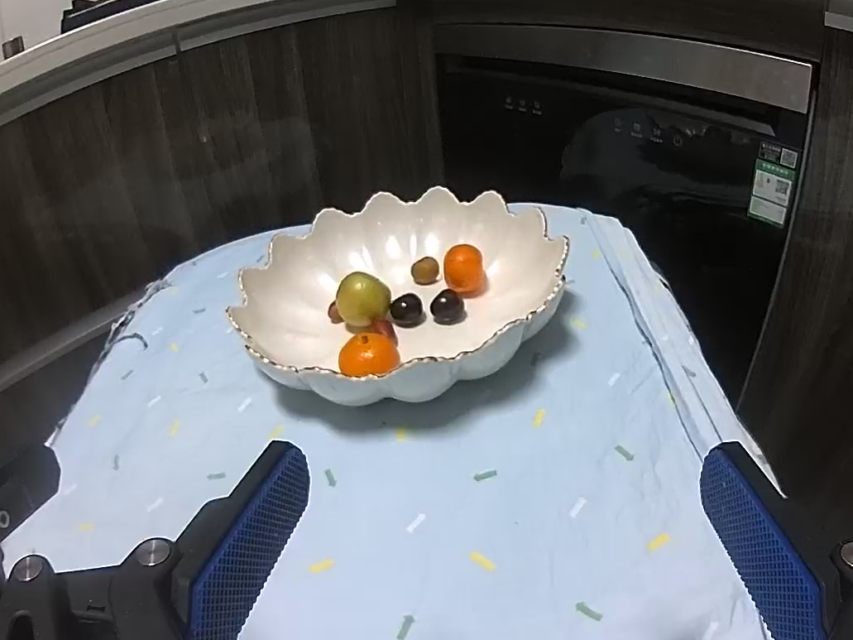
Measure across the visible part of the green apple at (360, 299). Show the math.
True size ~ 4.8 cm
Opposite edges: (337, 311), (387, 286)
Apparent size = sqrt((387 - 337)**2 + (311 - 286)**2) = 56 px
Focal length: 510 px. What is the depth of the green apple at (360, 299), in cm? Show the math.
Depth = focal length * true size / apparent size = 510 * 4.8 / 56 = 43.7 cm
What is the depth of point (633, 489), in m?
0.288
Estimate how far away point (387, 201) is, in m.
0.525
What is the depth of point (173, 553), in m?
0.065
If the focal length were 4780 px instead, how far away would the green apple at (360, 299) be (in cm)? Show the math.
Depth = focal length * true size / apparent size = 4780 * 4.8 / 56 = 409.7 cm
